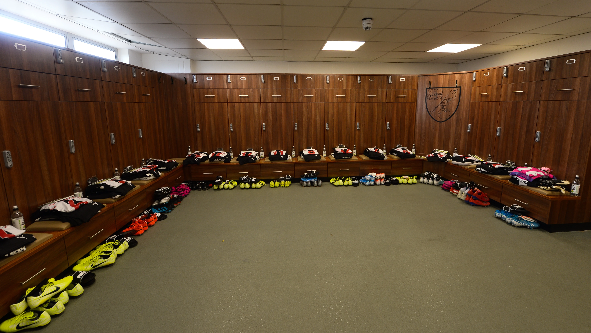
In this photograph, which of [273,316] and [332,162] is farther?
[332,162]

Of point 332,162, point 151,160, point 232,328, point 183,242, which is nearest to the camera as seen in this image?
point 232,328

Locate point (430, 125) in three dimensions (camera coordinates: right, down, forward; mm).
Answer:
(3175, -955, 6172)

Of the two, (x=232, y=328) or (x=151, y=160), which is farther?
(x=151, y=160)

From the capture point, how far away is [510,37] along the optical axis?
4254mm

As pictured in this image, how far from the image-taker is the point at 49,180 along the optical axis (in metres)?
2.80

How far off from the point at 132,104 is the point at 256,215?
272cm

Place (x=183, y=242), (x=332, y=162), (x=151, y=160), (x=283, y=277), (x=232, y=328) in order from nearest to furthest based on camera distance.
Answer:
1. (x=232, y=328)
2. (x=283, y=277)
3. (x=183, y=242)
4. (x=151, y=160)
5. (x=332, y=162)

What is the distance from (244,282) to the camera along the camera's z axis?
8.05ft

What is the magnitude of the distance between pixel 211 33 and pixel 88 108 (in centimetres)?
199

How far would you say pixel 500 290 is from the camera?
2311 mm

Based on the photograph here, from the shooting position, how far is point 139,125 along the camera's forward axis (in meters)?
4.51

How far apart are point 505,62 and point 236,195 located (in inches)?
242

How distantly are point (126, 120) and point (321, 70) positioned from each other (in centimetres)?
449

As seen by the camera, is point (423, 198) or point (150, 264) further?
point (423, 198)

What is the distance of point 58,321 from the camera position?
2008 mm

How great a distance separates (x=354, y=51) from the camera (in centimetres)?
525

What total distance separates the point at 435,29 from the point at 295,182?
379 centimetres

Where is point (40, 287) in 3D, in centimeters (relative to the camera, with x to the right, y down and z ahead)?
(-210, 99, 216)

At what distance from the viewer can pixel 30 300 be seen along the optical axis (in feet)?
6.54

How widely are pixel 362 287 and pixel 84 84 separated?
3974mm

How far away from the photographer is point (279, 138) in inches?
247

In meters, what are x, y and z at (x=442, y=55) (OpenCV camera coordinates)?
(3.24, -2.44, 5.80)
